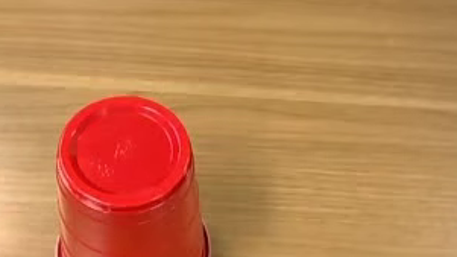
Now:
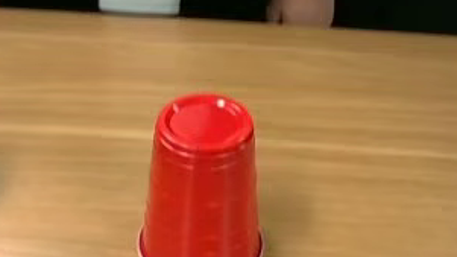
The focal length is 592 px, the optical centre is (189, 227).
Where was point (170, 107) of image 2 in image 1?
[77, 123]
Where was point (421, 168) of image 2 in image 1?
[407, 125]
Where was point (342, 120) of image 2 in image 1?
[315, 52]
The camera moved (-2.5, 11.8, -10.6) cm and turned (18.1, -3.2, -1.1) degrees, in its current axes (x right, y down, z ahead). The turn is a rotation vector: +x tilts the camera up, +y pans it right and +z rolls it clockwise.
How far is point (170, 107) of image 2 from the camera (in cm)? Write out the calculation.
Match in image 1: (77, 123)
Lens distortion: small
Without the rotation = (77, 123) rotated by (-18.1, 3.2, 1.1) degrees = (112, 310)
Disparity in y = 310 - 107 = 203 px
Pixels from centre = 310 - 227 = 83 px
Depth = (focal length · move down - pixels from centre · move ahead) / disparity = (592 · 11.8 - 83 · (-10.6)) / 203 = (6985.6 - (-879.8)) / 203 = 7865.4 / 203 = 38.7 cm
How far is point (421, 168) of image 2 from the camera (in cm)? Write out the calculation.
Match in image 1: (407, 125)
Lens distortion: small
Without the rotation = (407, 125) rotated by (-18.1, 3.2, 1.1) degrees = (445, 318)
Disparity in y = 318 - 168 = 150 px
Pixels from centre = 318 - 227 = 91 px
Depth = (focal length · move down - pixels from centre · move ahead) / disparity = (592 · 11.8 - 91 · (-10.6)) / 150 = (6985.6 - (-964.6)) / 150 = 7950.2 / 150 = 53.0 cm
